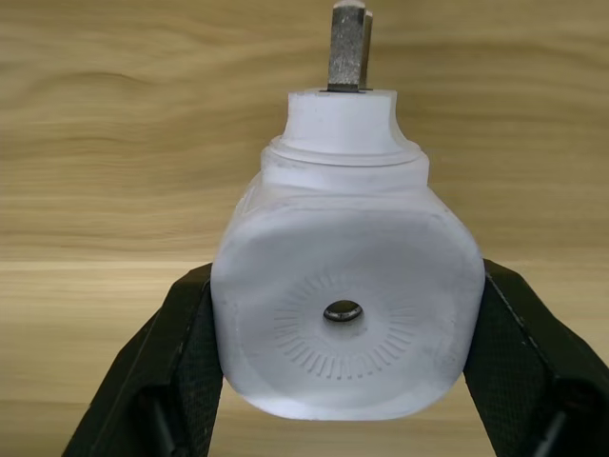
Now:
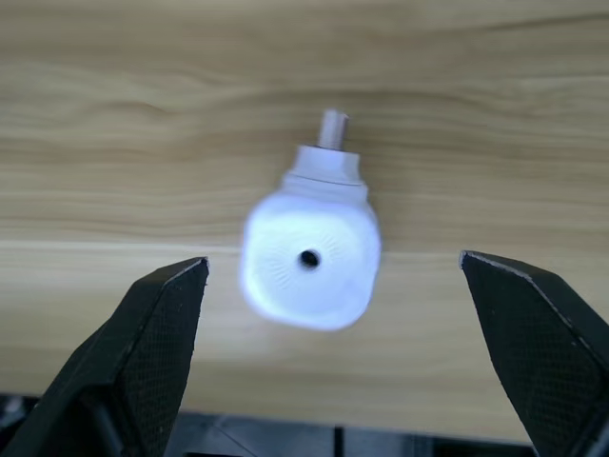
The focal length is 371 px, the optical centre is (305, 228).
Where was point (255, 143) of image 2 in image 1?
[266, 122]
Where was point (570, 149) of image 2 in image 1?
out of view
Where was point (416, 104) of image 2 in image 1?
[480, 62]
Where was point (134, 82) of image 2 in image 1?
[102, 45]
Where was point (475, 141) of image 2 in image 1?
[558, 109]
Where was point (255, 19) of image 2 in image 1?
out of view
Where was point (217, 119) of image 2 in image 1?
[215, 91]
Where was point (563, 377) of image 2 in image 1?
on the gripper
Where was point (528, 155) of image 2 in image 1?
out of view
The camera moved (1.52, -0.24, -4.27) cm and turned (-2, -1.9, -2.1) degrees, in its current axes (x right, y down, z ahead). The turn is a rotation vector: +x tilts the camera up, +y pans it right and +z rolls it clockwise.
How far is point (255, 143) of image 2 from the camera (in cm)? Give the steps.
Same point in image 1: (266, 122)
Lens distortion: small
With the camera's turn undone = (266, 122) rotated by (2, 1.9, 2.1) degrees = (282, 107)
Parallax in y = 107 - 143 = -36 px
Pixels from centre = 107 - 228 = -121 px
Depth = (focal length * move down - pixels from centre * move ahead) / parallax = (371 * (-0.24) - (-121) * (-4.27)) / (-36) = (-89.04 - 516.67) / (-36) = -605.71 / (-36) = 16.8 cm
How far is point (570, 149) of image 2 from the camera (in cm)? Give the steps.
Same point in image 1: out of view, so can't triangulate
Depth: about 15.3 cm
